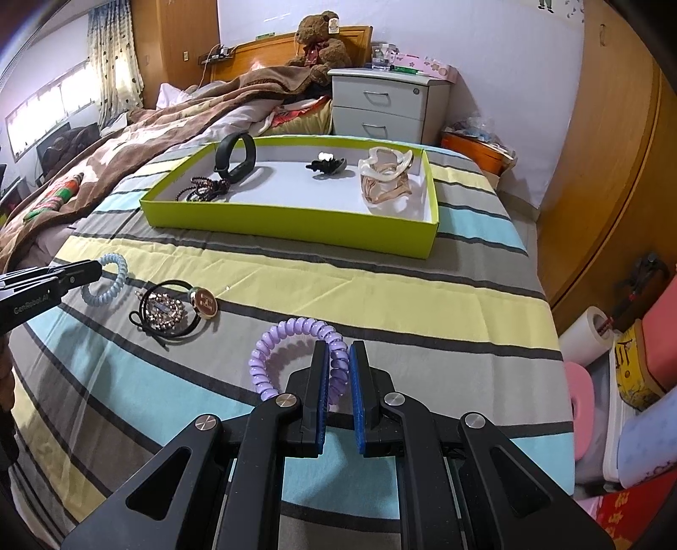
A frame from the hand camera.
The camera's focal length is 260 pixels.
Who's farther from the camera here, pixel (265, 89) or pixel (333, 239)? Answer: Pixel (265, 89)
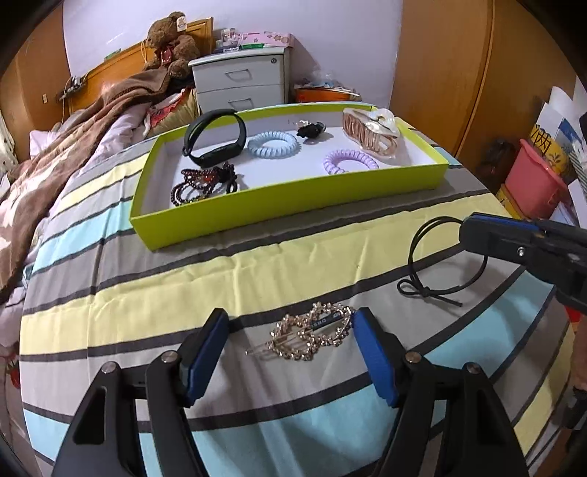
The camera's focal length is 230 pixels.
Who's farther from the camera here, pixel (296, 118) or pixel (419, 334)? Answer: Pixel (296, 118)
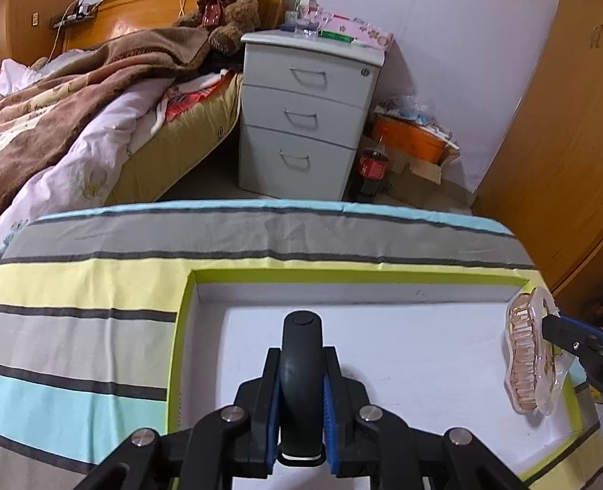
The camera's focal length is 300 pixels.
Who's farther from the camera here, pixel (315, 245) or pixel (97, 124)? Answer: Pixel (97, 124)
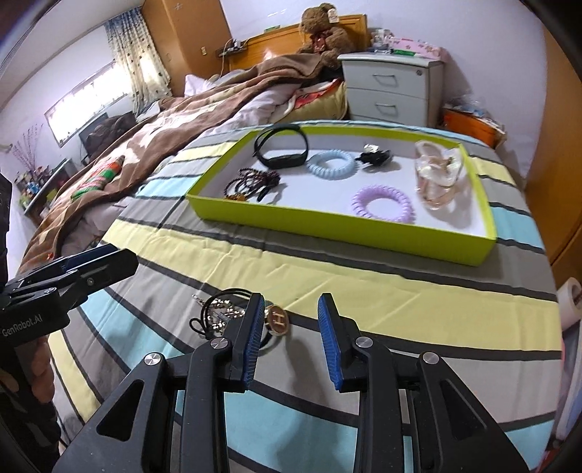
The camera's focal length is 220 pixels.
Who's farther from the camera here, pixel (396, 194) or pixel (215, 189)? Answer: Pixel (215, 189)
